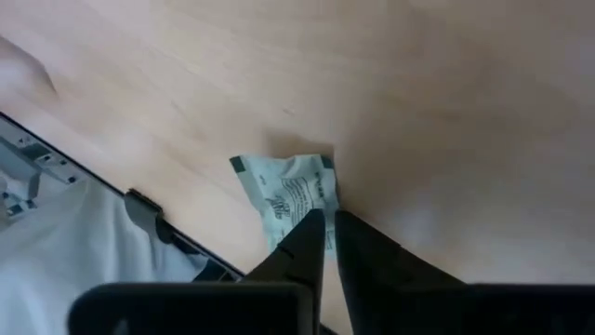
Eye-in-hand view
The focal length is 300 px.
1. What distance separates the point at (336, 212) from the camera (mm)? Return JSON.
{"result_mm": 103}
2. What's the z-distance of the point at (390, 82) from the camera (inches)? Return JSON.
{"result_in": 2.8}
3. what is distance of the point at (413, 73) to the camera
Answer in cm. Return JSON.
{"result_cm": 6.7}
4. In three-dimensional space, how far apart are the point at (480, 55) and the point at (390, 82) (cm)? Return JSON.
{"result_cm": 1.8}
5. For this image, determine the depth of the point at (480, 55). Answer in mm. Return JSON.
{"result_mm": 59}
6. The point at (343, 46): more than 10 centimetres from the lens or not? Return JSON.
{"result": false}
